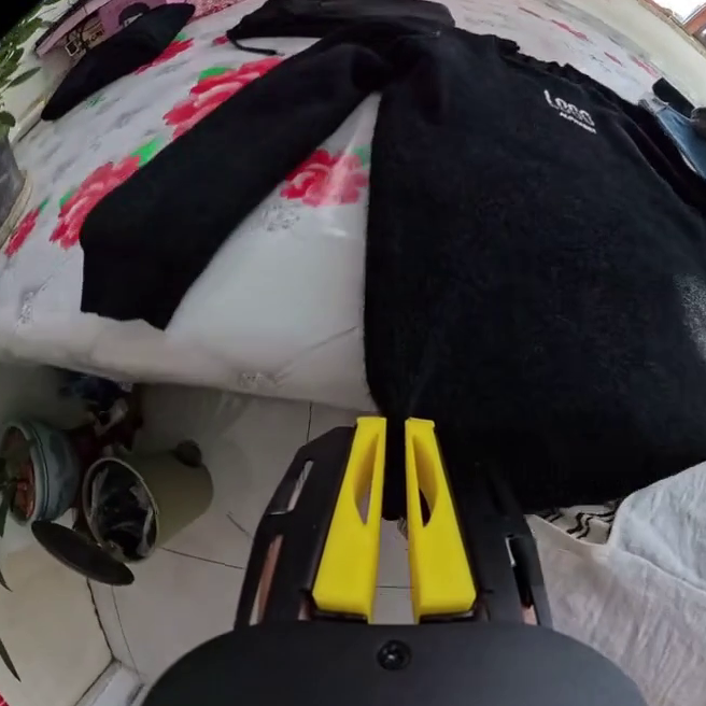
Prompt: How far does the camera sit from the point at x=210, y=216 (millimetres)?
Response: 202

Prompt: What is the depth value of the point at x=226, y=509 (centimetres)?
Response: 89

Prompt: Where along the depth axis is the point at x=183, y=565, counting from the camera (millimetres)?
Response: 804

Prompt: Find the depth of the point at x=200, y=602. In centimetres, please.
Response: 76

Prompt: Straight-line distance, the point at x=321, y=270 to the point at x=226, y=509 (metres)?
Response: 0.98

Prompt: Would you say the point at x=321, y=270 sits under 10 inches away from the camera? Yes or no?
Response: yes

